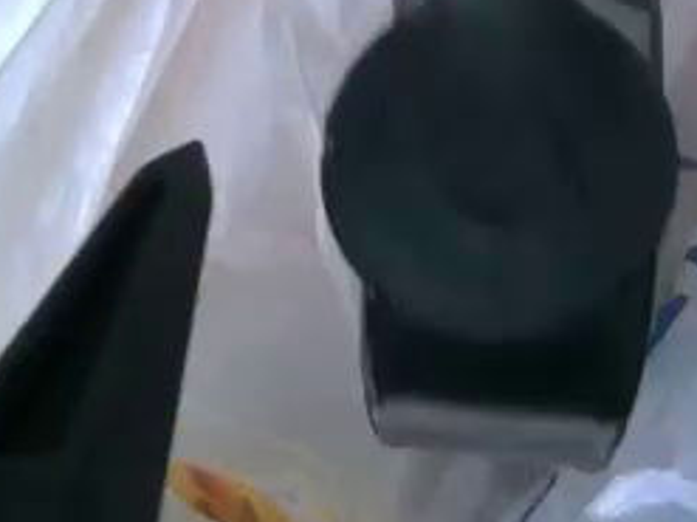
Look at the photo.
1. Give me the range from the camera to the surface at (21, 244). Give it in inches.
Roughly 9.1 in.
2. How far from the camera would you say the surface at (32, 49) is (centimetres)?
That's 21.2 cm.
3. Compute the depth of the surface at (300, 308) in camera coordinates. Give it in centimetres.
Somewhere near 21.0 cm.
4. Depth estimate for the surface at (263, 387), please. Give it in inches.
The surface at (263, 387) sits about 8.3 in away.
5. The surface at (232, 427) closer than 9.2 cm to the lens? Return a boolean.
False
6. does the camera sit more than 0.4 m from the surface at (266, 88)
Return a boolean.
False
